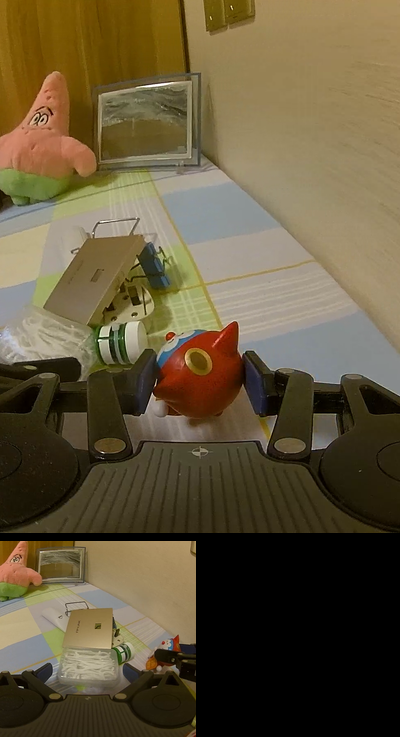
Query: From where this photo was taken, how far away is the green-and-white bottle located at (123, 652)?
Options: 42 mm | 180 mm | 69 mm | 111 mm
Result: 180 mm
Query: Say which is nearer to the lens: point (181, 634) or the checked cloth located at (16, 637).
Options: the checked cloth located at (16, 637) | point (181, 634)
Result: the checked cloth located at (16, 637)
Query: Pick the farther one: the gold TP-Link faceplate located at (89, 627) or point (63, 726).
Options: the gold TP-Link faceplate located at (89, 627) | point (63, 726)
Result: the gold TP-Link faceplate located at (89, 627)
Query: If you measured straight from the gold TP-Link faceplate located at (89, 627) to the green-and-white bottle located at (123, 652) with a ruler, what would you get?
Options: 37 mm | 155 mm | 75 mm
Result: 75 mm
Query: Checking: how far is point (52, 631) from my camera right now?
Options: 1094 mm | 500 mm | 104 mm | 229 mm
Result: 229 mm
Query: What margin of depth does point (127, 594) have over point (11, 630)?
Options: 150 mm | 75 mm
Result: 150 mm
